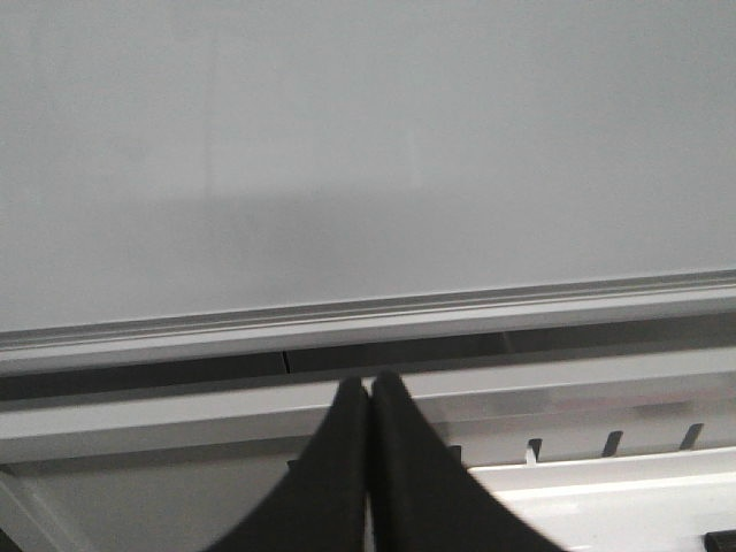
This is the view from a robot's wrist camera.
Between point column 230, row 227 and point column 626, row 490, the one that comes first in depth is point column 230, row 227.
The estimated distance from point column 331, row 83 to point column 230, row 227 is 2.5 in.
From point column 626, row 490 to point column 215, row 161 it is 9.9 in.
When point column 331, row 83 and point column 202, row 480 are compared by distance to the camera, the closer is point column 331, row 83.
Along the camera's viewing axis, point column 215, row 161 is 7.4 in out.
Taking depth into account, point column 452, row 92 and point column 639, row 493 are 8.8 in apart.
Along the camera's viewing axis, point column 452, row 92 is 7.2 in out.
Point column 639, row 493 lies at roughly 11.1 in from the camera.
